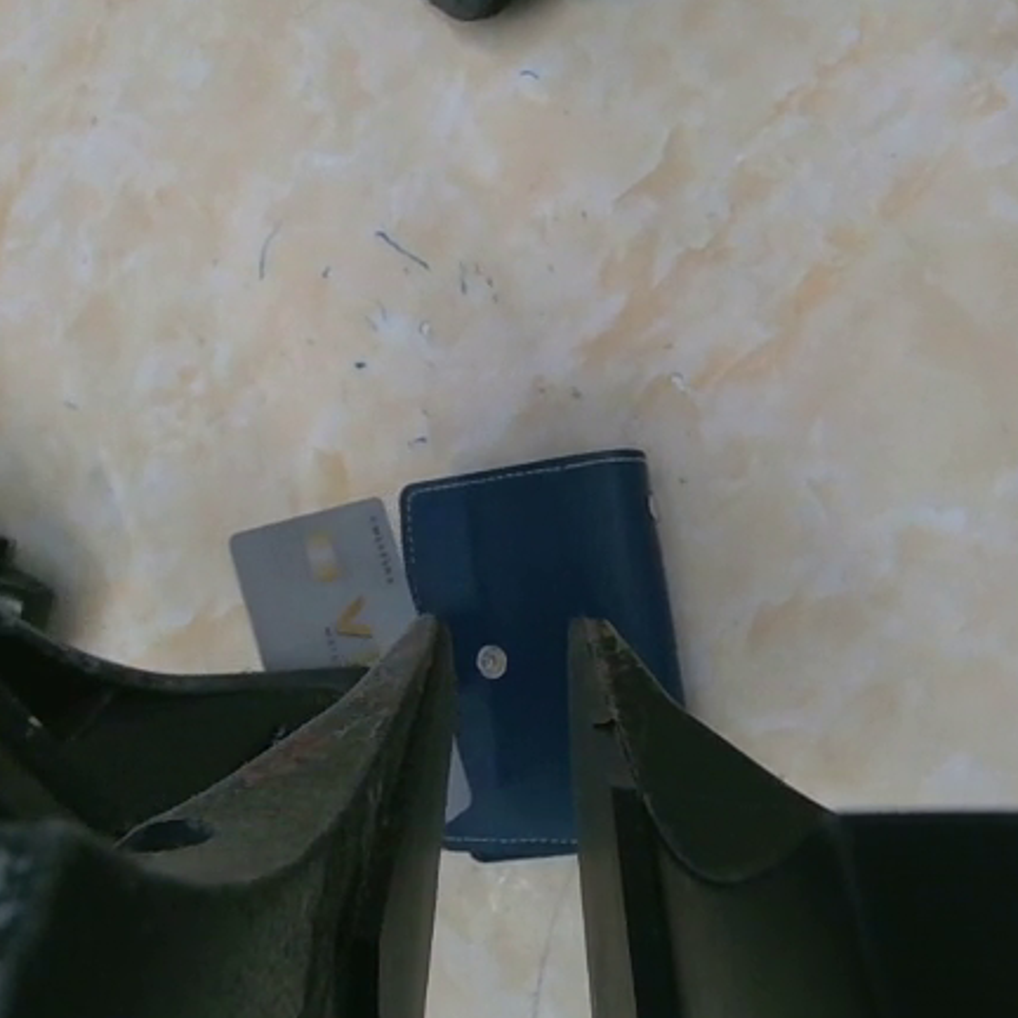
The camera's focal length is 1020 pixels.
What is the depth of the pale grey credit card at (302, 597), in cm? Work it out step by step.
Real size ~ 3.8 cm
Edge pixels: (248, 612), (403, 571)
Apparent size = sqrt((403 - 248)**2 + (612 - 571)**2) = 160 px
Distance = focal length * real size / apparent size = 1020 * 3.8 / 160 = 24.2 cm
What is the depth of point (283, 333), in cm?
34.3
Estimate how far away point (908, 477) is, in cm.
25.5
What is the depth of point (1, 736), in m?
0.141
